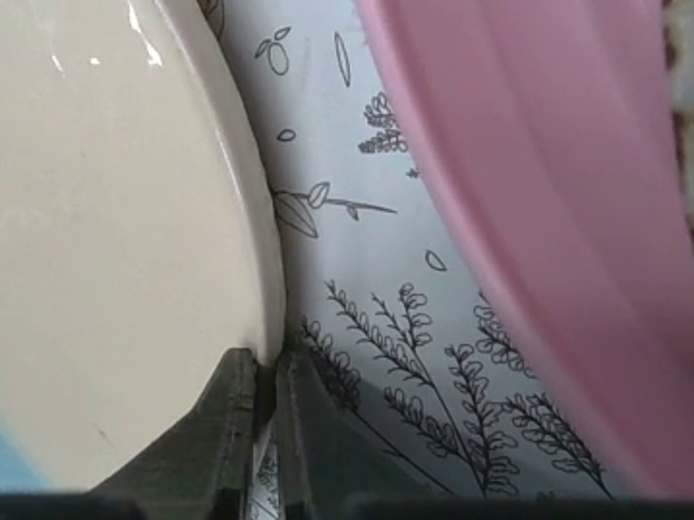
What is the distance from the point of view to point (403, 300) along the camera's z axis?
0.130 metres

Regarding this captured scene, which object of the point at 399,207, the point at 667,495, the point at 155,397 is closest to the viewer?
the point at 667,495

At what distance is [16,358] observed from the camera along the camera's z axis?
0.628 ft

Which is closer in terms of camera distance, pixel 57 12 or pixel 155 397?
pixel 57 12

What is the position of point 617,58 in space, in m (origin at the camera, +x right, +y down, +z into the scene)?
(0.027, -0.020, 0.078)

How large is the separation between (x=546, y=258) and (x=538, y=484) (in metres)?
0.062

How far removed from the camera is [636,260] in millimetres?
76

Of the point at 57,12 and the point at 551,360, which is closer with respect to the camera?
the point at 551,360

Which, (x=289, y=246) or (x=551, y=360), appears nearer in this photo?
(x=551, y=360)

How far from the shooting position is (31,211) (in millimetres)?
167

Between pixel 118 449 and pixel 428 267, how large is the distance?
98mm

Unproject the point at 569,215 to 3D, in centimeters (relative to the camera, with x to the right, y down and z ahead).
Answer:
(2.2, -0.4, 7.6)

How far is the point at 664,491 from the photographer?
2.66 inches

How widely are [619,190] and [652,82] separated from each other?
11 millimetres

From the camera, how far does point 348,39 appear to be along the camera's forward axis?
12.2cm

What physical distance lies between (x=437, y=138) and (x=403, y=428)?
0.078 meters

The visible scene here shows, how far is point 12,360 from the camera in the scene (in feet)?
0.633

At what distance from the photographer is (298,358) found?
0.135 metres

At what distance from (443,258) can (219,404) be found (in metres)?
0.042

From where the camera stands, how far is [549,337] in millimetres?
71

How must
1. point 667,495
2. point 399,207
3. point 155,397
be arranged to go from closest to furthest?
1. point 667,495
2. point 399,207
3. point 155,397

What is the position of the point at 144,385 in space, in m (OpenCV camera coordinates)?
(-0.045, 0.028, 0.166)

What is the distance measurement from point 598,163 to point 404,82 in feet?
0.070
